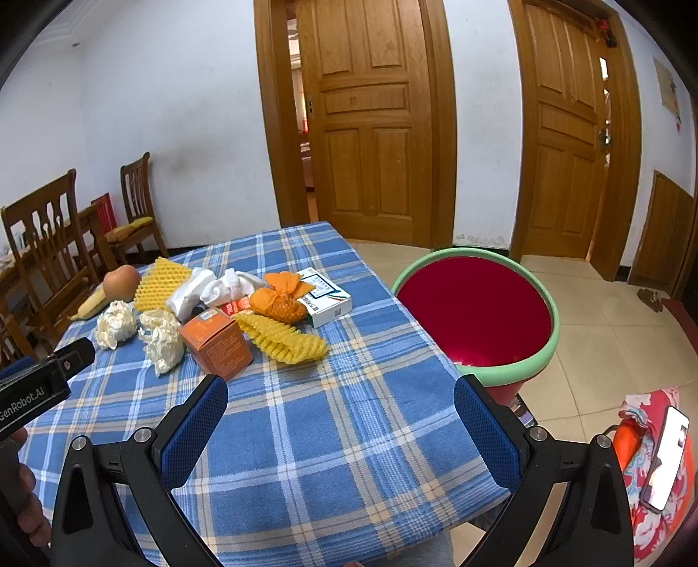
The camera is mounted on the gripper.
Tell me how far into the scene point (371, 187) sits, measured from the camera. 157.5 cm
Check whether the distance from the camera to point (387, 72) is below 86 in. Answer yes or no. yes
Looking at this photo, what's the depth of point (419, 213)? 152.8 cm
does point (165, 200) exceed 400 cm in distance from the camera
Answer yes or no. no
